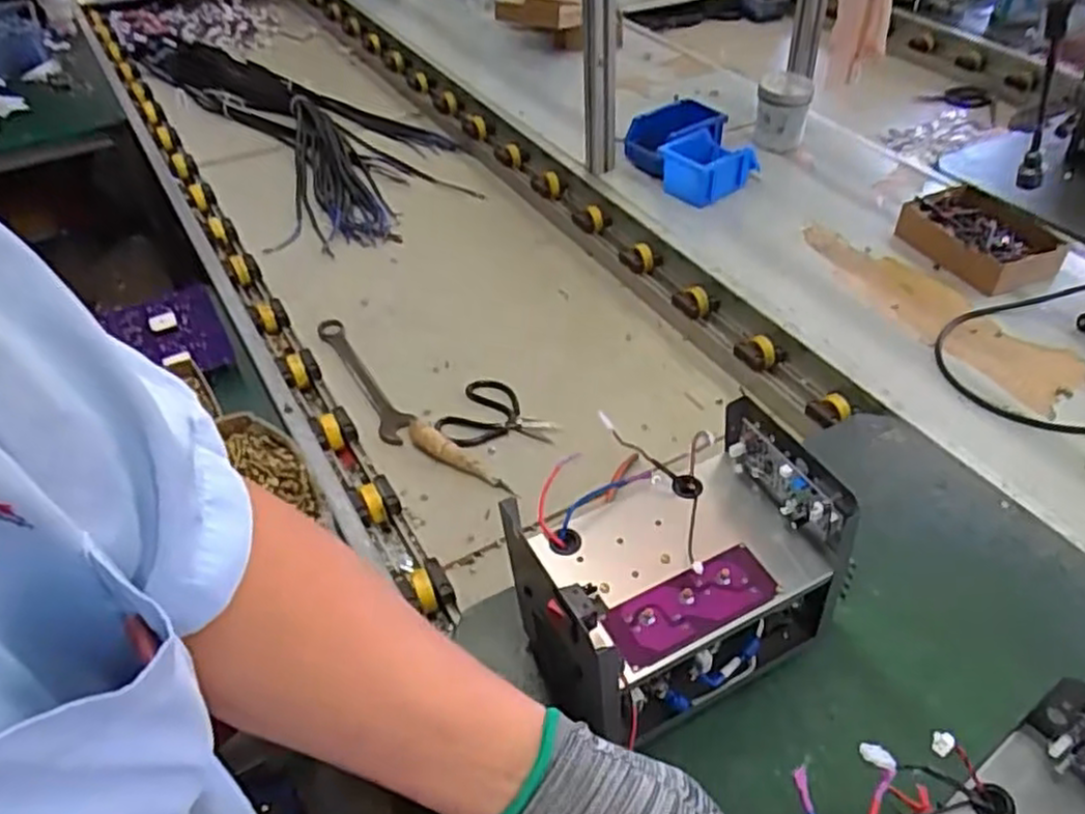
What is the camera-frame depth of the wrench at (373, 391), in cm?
107.9
